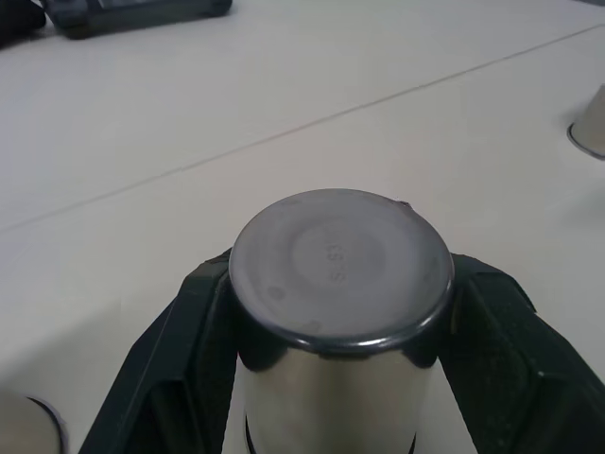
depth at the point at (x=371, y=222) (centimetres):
8.7
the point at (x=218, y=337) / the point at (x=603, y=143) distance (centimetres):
28.6
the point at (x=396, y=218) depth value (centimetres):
8.8
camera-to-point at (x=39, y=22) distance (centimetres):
38.6
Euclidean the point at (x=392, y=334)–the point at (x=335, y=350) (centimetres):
1.1
